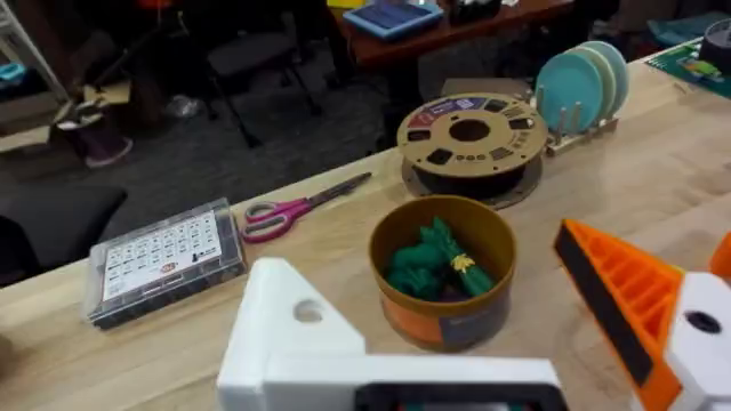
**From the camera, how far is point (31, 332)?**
Its depth is about 53 cm.

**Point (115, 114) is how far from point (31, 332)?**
268 cm

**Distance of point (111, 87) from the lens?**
That's 283 cm.

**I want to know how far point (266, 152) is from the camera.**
Point (266, 152) sits about 251 cm away.

